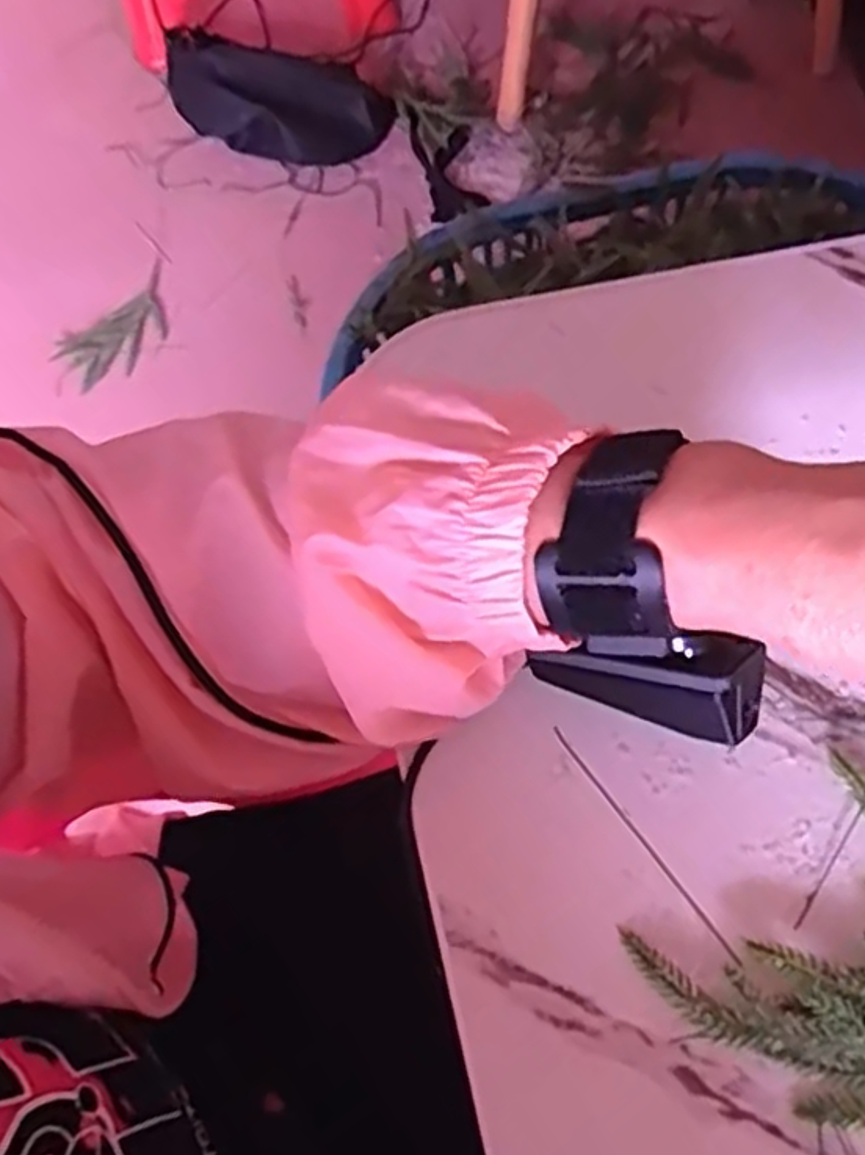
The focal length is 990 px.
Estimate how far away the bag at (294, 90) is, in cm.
125.9
